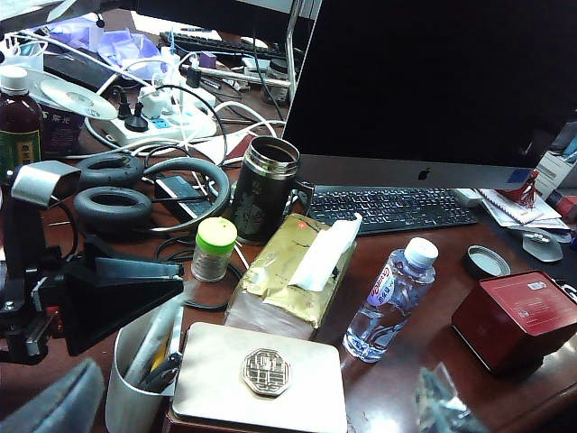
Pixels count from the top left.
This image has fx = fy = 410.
Query: Judging by the picture, is the white ribbed pen holder at pixel x=127, y=393 right of the gripper or left of it?
Result: left
Query: When the tissue pack is moved to the white ribbed pen holder at pixel x=127, y=393, is the motion up or down in the image?
Result: down
Query: The white ribbed pen holder at pixel x=127, y=393 is the destination. Which way should the tan emblem lid be pushed: left or right?
Result: left
Query: If the robot picked up the tissue pack, would it need to carry it left or right to reach the white ribbed pen holder at pixel x=127, y=393?
Result: left
Query: quick depth q: does the tissue pack need to go farther from the cam or closer to the cam to get to the white ribbed pen holder at pixel x=127, y=393?
Result: closer
Query: As seen in this image, should the gripper go down or up to get clear of the tan emblem lid?
Result: up
